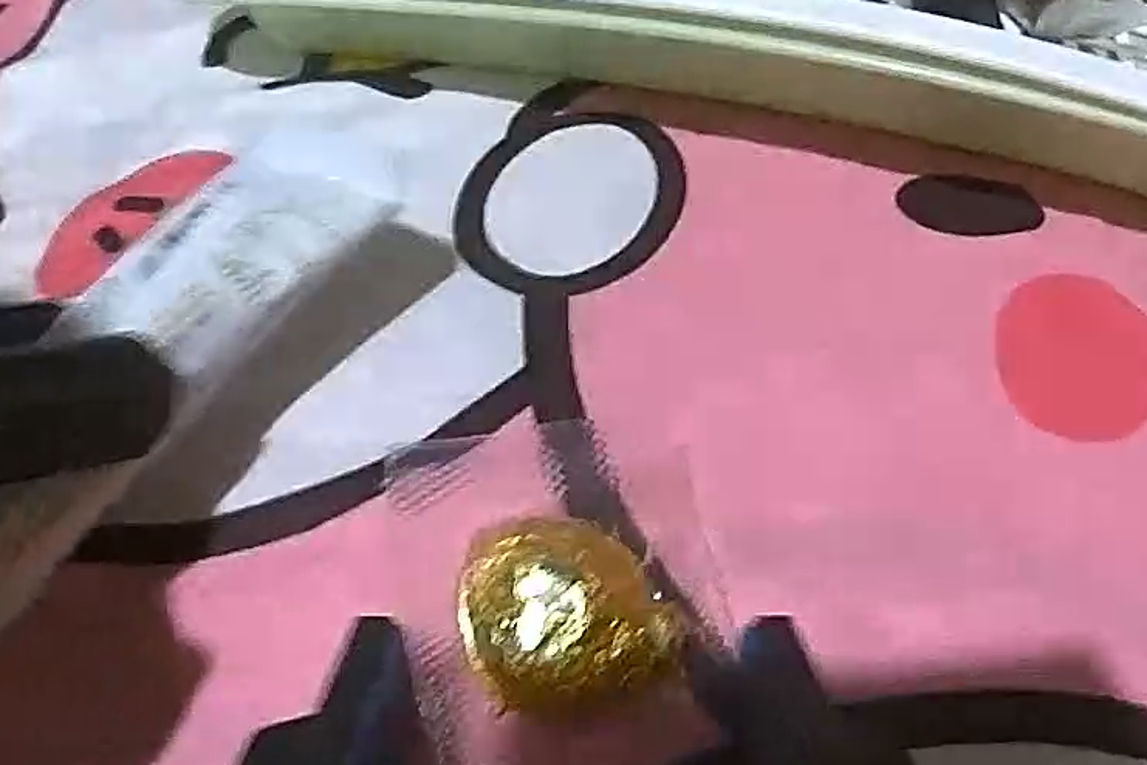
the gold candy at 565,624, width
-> 1.0 inches
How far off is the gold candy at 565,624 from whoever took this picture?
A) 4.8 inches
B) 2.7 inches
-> A
